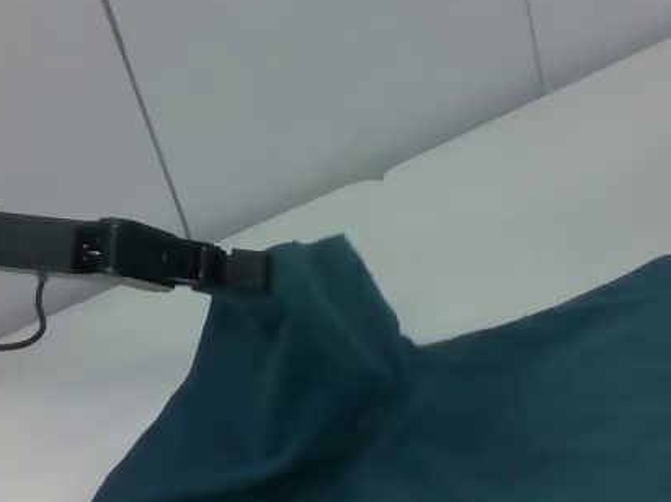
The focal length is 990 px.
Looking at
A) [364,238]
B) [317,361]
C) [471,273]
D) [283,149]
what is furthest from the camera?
[283,149]

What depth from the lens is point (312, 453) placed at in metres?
0.514

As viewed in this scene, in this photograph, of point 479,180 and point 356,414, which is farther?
point 479,180

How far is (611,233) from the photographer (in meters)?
0.674

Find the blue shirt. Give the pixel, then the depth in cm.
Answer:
(503, 479), 46.0 cm

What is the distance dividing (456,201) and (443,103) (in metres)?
0.184

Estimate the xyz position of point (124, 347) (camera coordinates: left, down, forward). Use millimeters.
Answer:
(156, 72, 726)

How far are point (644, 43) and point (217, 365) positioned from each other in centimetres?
69.2

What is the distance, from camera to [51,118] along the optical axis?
2.631 ft

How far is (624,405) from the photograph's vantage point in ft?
1.610

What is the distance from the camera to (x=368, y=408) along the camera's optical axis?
1.742 feet

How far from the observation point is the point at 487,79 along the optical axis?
96.5cm

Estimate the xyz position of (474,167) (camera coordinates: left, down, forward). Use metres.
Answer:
(-0.120, -0.073, 0.861)

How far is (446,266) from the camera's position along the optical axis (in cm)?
70.0

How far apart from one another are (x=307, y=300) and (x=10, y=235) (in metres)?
0.151

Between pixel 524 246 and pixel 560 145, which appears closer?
pixel 524 246

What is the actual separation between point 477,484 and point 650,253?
244mm

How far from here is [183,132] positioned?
2.804ft
